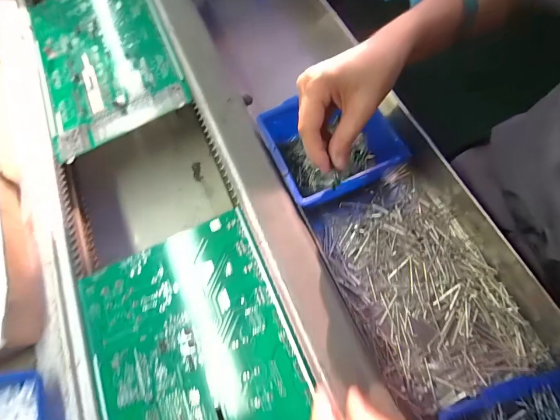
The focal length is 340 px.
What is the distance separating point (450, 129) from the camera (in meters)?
0.527

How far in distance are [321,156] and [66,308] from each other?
29.1 cm

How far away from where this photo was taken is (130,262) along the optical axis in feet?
1.135

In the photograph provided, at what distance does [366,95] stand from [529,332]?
0.266 meters

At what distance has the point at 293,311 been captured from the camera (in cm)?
29.8

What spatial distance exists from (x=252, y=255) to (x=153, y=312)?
110 millimetres

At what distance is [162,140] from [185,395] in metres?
0.357

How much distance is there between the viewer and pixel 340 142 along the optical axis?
27.5 centimetres

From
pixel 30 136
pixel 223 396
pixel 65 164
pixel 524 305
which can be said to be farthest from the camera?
pixel 30 136

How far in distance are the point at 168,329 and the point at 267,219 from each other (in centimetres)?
14.0

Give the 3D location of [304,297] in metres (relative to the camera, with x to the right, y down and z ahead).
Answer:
(0.021, 0.078, 0.300)

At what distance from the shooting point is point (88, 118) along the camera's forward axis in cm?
42.4

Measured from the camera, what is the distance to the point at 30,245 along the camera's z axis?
1.169ft

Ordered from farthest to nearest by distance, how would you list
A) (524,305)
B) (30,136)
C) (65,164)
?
(30,136) > (65,164) > (524,305)

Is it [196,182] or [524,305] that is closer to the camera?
[524,305]

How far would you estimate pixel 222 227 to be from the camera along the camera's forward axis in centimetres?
34.8

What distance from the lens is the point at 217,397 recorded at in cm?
29.0

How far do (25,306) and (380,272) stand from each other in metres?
0.344

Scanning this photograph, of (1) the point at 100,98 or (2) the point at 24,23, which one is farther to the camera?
(2) the point at 24,23

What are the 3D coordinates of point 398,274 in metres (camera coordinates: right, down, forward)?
(0.121, 0.066, 0.348)

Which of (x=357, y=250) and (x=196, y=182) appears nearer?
(x=357, y=250)

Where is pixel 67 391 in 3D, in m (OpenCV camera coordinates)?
(-0.192, 0.164, 0.304)

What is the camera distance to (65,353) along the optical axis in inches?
12.41
